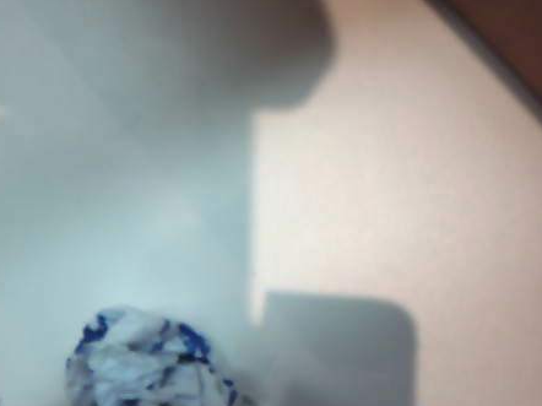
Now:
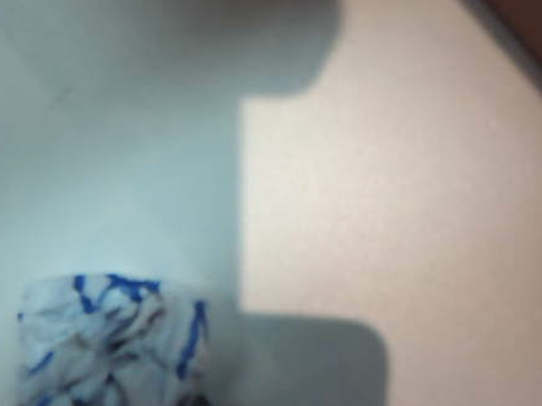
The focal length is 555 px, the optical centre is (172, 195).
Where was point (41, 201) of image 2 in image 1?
[107, 212]
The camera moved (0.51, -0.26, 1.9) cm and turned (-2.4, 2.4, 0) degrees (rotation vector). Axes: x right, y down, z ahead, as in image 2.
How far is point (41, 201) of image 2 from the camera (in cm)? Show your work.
Same point in image 1: (107, 212)
Lens distortion: small
Corrected for the turn = (107, 212) rotated by (2.4, -2.4, 0) degrees = (83, 189)
Parallax in x = 83 - 41 = 42 px
Pixels from centre = 83 - 172 = -89 px
Depth = (focal length * move right - pixels from centre * move ahead) / parallax = (555 * 0.51 - (-89) * 1.9) / 42 = (283.05 - (-169.1)) / 42 = 452.15 / 42 = 10.8 cm
